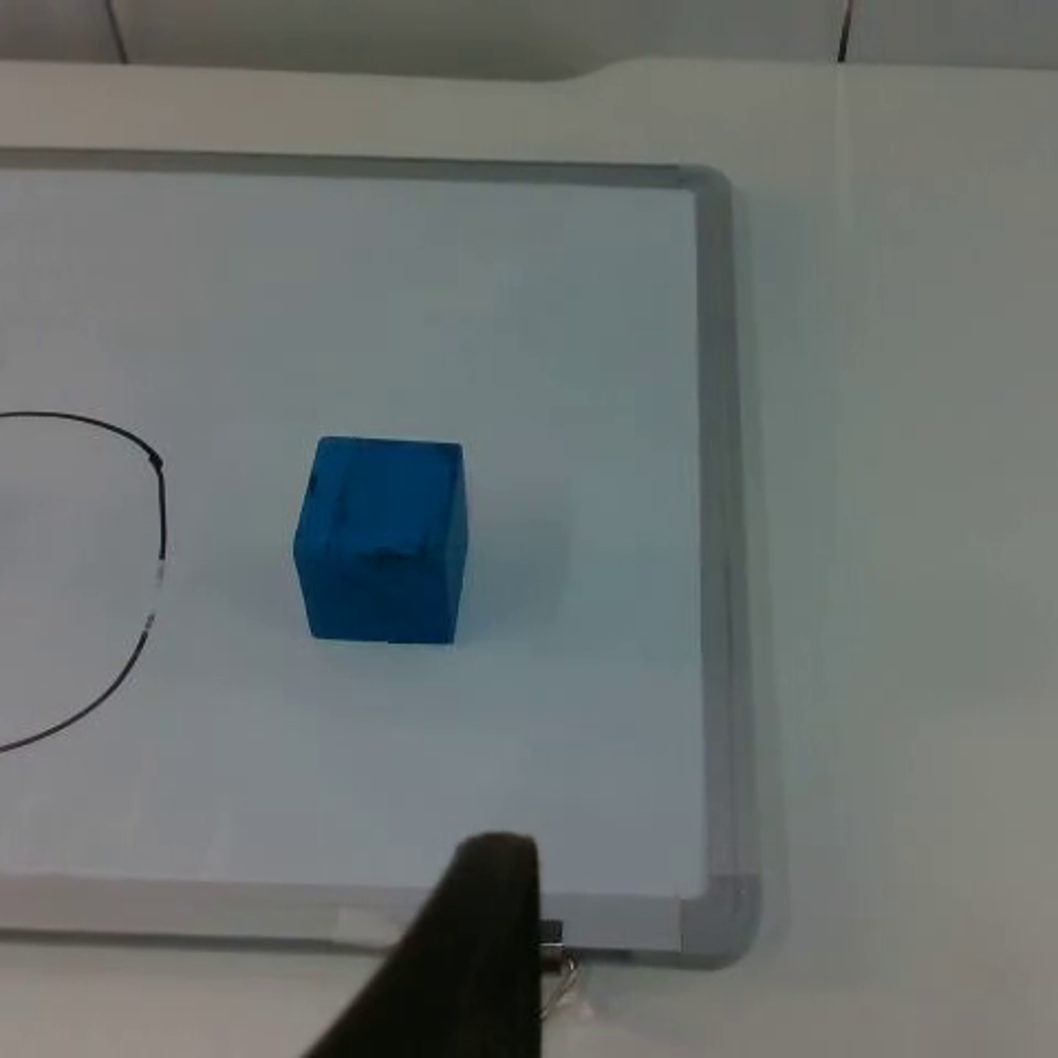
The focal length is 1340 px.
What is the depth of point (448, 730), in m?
0.443
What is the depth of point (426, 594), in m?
0.439
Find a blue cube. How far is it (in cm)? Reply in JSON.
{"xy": [384, 538], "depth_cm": 42.6}
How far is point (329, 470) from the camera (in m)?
0.445
